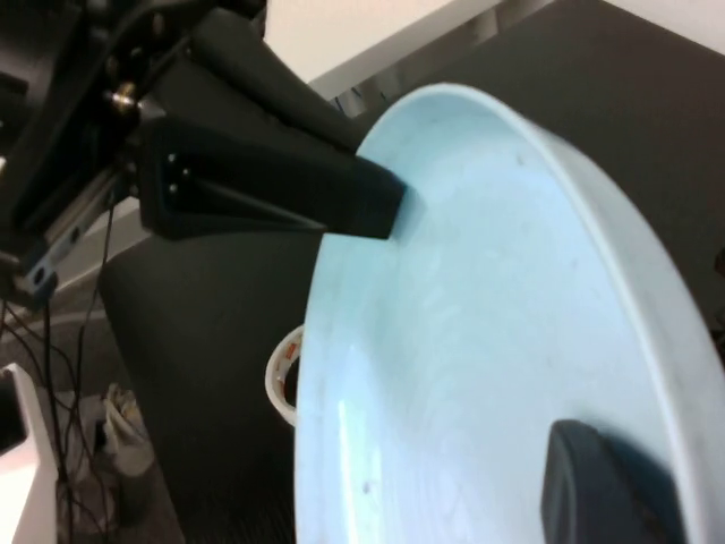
The spot at pixel [426, 457] lies at roughly 21.2 centimeters from the camera.
Of the pair the spot at pixel [242, 271] and the spot at pixel [361, 205], the one farther out is the spot at pixel [242, 271].
When the spot at pixel [572, 25] and the spot at pixel [492, 411] are compared by camera distance, the farther is the spot at pixel [572, 25].
The camera sees the spot at pixel [702, 246] at a depth of 49.5 centimeters.
